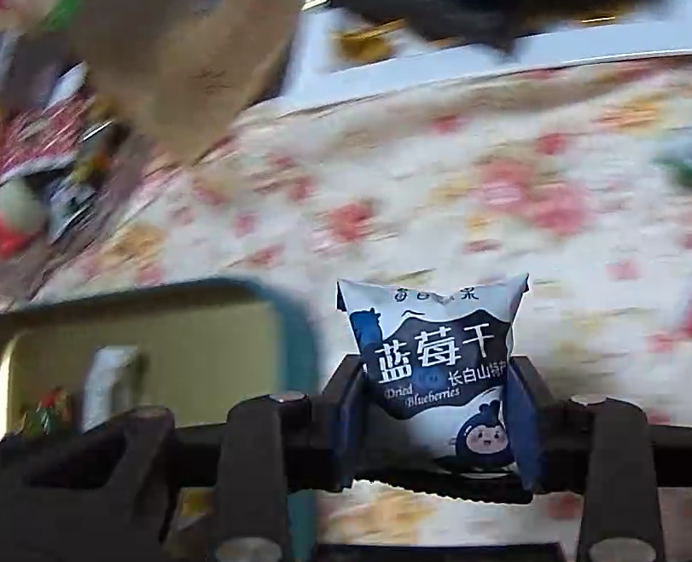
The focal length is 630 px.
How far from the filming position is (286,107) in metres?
0.348

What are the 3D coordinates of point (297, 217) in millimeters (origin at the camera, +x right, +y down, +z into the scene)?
(-26, -33, 337)

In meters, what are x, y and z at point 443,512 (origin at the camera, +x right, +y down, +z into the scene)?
(0.039, 0.099, 0.257)

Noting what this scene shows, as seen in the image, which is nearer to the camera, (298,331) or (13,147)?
(298,331)

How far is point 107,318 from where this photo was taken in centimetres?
39.0

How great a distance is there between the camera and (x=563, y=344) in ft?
0.813

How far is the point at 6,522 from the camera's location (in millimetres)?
61

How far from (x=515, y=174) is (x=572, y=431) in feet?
0.655

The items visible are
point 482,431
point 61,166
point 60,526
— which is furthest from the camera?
point 61,166

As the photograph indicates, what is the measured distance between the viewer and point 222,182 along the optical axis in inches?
13.63

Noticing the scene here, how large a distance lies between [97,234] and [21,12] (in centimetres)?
15.3

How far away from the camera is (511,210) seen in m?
0.274

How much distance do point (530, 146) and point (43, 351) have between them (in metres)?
0.358

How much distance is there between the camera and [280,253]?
33.8 cm

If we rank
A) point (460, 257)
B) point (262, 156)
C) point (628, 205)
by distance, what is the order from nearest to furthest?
point (628, 205) < point (460, 257) < point (262, 156)

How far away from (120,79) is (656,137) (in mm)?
289

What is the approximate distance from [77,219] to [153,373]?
0.129m

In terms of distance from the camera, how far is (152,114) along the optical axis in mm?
359

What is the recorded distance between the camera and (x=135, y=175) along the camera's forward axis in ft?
1.314

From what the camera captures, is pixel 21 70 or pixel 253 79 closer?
pixel 253 79

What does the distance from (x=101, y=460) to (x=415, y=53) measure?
0.278 meters

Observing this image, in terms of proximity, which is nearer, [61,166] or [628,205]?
[628,205]

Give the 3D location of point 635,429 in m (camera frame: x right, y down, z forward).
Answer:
(0.040, 0.022, 0.083)
